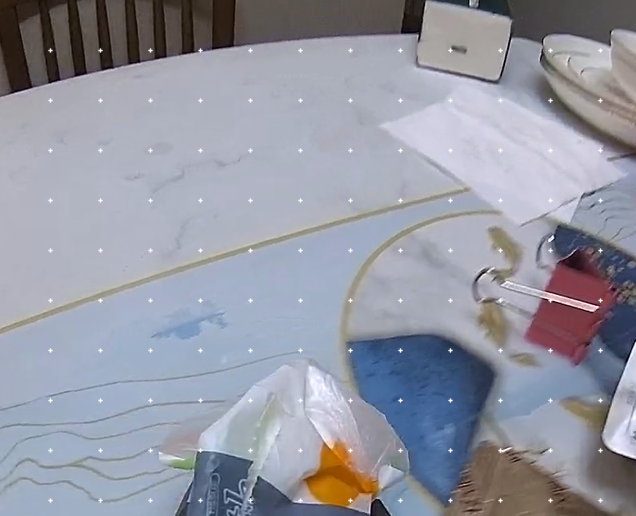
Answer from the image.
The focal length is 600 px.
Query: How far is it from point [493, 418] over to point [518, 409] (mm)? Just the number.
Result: 16
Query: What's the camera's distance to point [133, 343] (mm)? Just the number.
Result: 272
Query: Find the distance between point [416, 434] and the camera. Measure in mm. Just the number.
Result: 245
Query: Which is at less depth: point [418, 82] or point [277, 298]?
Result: point [277, 298]
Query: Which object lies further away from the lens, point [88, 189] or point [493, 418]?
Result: point [88, 189]
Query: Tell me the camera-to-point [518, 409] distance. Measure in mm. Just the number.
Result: 261
